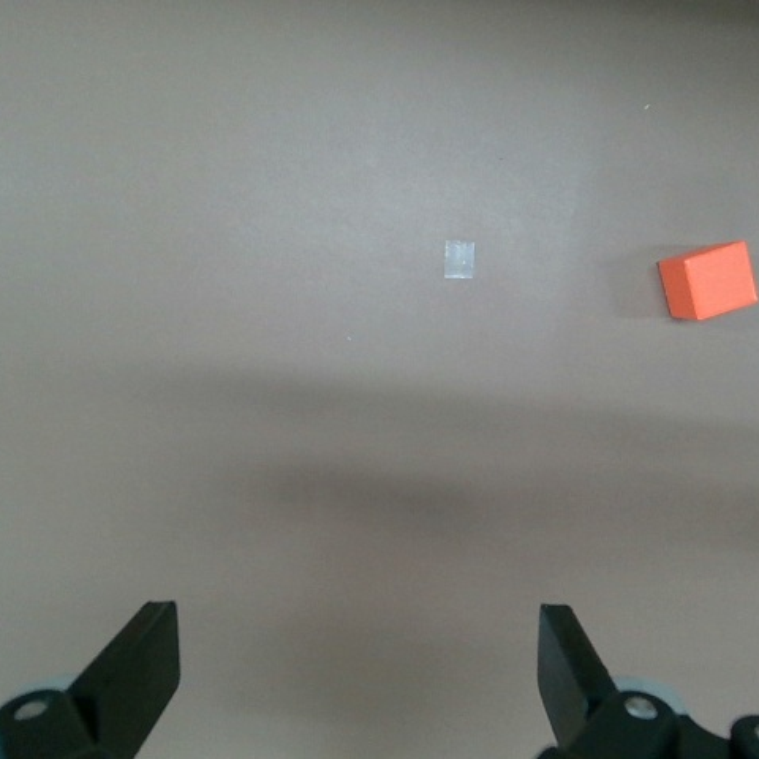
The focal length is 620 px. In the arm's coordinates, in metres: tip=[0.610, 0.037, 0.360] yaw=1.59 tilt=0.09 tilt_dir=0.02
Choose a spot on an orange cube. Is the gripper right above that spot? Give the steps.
Orange cube: pixel (707, 280)
Where the gripper would land: (386, 381)
Error right in the picture ≈ 0.249 m
Error up in the picture ≈ 0.082 m
Picture right, in the arm's axes = (cos(yaw), sin(yaw)) = (cos(1.59), sin(1.59)) = (-0.019, 1.000)
Picture up, in the arm's axes = (-sin(yaw), cos(yaw)) = (-1.000, -0.019)
Move = error right × picture right + error up × picture up = 0.249 × (-0.019, 1.000) + 0.082 × (-1.000, -0.019) = (-0.087, 0.247) m
Target = tip + move = (0.610, 0.037) + (-0.087, 0.247) = (0.523, 0.284) m
Length of the move = √((-0.087)² + 0.247²) = 0.262 m
Lined up (within 0.02 m)? 0.262 ≥ 0.02, so no
